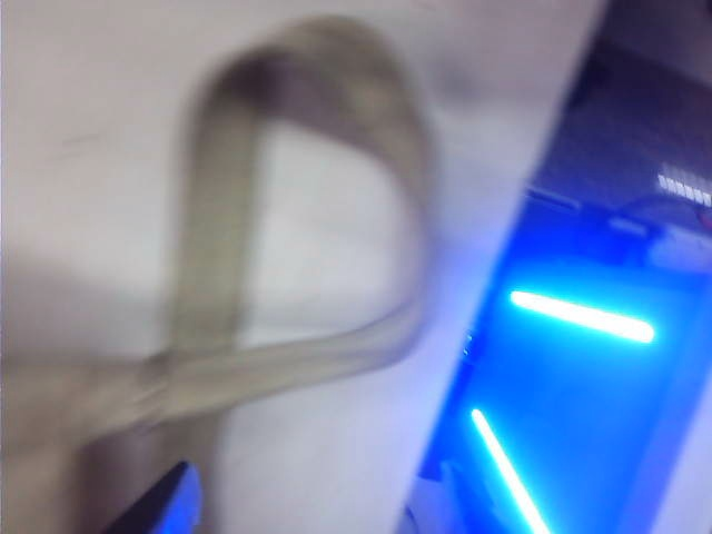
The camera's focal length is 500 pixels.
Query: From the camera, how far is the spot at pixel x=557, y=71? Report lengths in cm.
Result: Approx. 19.6 cm
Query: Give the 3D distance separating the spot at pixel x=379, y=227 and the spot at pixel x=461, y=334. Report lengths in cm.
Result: Approx. 5.4 cm
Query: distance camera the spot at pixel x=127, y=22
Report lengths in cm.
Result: Approx. 17.4 cm
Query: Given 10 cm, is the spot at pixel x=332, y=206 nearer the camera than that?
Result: No
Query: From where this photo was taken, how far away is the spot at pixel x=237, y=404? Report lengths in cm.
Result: Approx. 19.2 cm
